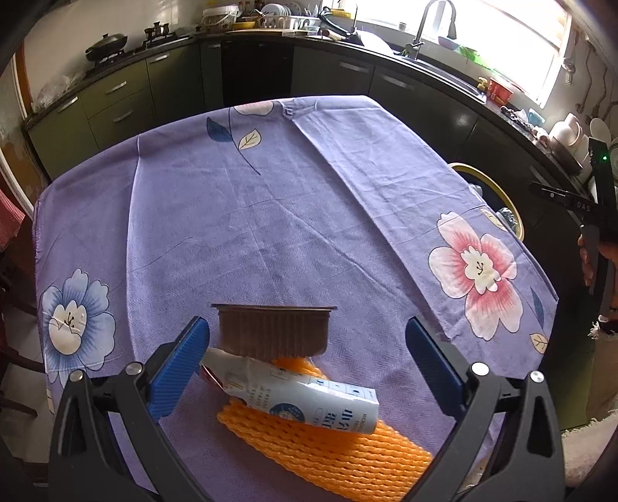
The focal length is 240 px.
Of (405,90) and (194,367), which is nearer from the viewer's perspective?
(194,367)

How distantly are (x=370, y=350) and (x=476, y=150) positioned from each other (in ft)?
2.653

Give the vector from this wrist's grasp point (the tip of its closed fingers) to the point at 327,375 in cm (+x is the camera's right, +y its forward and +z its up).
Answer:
(1.5, 2.6, -5.4)

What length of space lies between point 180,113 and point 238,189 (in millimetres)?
1672

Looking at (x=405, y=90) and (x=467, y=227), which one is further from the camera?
(x=405, y=90)

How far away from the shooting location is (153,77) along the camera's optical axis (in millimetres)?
959

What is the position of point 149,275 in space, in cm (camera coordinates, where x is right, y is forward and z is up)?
(-14.4, 18.1, -2.0)

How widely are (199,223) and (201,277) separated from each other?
6.0cm

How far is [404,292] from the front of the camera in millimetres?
201

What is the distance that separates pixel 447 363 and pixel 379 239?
17.0 centimetres

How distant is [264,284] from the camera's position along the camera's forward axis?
0.192 meters

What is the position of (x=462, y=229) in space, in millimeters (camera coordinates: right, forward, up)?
(197, 257, 30)

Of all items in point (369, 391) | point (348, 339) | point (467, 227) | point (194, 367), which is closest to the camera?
point (194, 367)

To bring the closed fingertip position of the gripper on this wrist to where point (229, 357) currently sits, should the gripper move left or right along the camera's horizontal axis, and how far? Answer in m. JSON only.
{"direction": "left", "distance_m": 0.044}

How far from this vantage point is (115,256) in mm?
185

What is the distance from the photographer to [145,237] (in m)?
0.201

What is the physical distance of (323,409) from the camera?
0.108 metres

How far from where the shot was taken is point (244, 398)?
112mm

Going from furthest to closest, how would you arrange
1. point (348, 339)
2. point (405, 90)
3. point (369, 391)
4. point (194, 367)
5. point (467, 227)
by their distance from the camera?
1. point (405, 90)
2. point (467, 227)
3. point (348, 339)
4. point (369, 391)
5. point (194, 367)

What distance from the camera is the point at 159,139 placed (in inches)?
10.58

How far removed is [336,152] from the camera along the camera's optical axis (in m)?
0.303

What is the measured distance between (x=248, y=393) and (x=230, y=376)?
14 millimetres

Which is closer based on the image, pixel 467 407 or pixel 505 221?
pixel 467 407

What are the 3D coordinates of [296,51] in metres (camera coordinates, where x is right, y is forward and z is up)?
(-0.048, 0.766, 0.890)

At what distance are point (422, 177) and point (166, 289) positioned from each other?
1.131 feet

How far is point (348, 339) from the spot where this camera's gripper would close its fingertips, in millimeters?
62

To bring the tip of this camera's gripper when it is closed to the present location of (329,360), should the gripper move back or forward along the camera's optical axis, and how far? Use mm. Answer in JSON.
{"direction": "forward", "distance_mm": 33}
